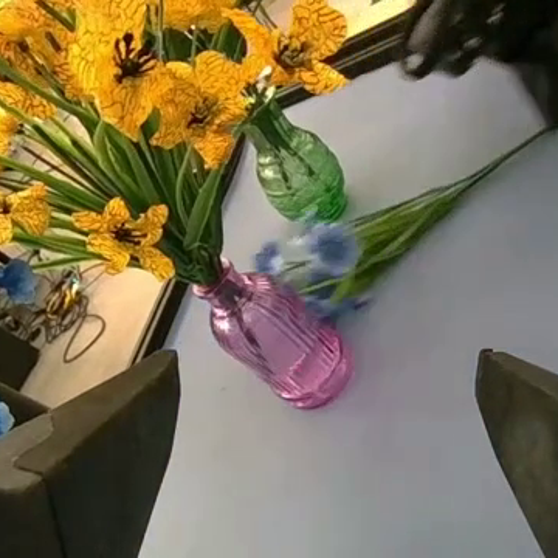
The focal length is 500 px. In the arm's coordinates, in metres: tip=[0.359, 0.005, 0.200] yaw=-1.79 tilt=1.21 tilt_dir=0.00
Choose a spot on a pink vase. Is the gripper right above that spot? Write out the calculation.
Pink vase: pixel (281, 332)
Going straight down, the gripper lands: below the picture
Error right in the picture ≈ -0.094 m
Error up in the picture ≈ 0.149 m
Picture right, in the arm's axes = (cos(yaw), sin(yaw)) = (cos(-1.79), sin(-1.79)) = (-0.217, -0.976)
Picture up, in the arm's axes = (-sin(yaw), cos(yaw)) = (0.976, -0.217)
Move = error right * picture right + error up * picture up = -0.094 * (-0.217, -0.976) + 0.149 * (0.976, -0.217) = (0.166, 0.059) m
Target = tip + move = (0.359, 0.005) + (0.166, 0.059) = (0.525, 0.064) m
Distance to move = sqrt(0.166^2 + 0.059^2) = 0.176 m
Lined up (within 0.02 m)? 0.176 >= 0.02, so no
